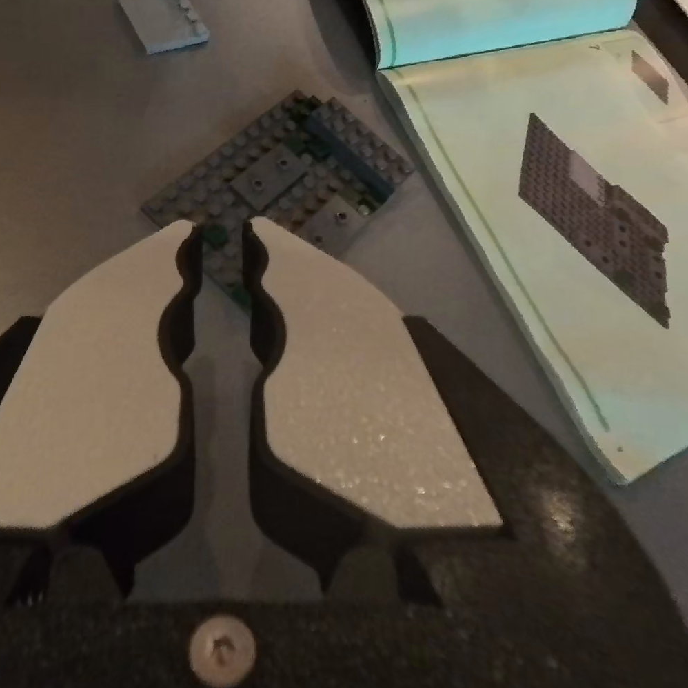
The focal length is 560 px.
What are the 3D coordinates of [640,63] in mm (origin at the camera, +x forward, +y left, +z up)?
(330, -160, 160)

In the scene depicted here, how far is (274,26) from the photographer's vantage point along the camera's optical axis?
248 millimetres

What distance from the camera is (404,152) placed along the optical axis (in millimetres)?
256

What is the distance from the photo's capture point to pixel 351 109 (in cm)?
25.1

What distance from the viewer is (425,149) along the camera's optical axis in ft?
0.838

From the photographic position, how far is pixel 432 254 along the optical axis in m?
0.243

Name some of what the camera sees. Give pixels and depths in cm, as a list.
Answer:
- open instruction booklet (563, 102): 29.9 cm
- dark grey baseplate (283, 174): 21.9 cm

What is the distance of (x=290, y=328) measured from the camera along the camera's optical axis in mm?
94

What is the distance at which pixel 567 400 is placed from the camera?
9.59 inches

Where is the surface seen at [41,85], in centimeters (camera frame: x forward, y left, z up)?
(19.3, 12.2, 10.6)

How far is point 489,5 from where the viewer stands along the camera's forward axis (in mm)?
282
